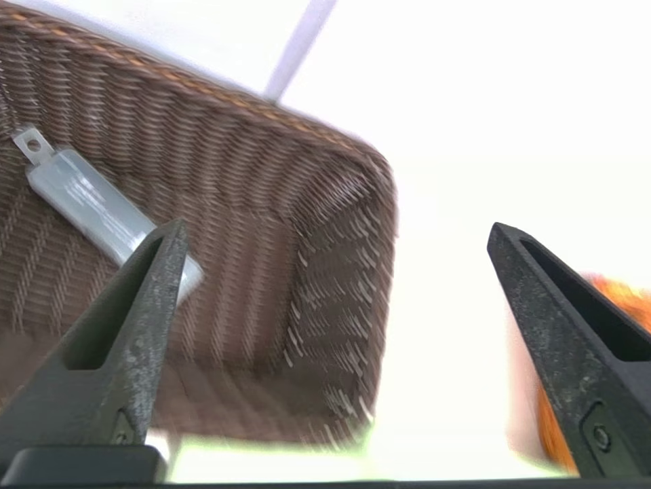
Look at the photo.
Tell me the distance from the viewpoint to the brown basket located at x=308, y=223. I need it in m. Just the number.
0.360
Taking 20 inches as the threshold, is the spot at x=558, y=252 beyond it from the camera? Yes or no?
No.
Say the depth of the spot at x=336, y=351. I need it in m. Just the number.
0.285
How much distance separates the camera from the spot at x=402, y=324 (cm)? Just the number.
39.9
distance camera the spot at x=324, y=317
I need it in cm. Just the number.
31.1
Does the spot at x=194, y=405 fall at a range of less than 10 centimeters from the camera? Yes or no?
No.
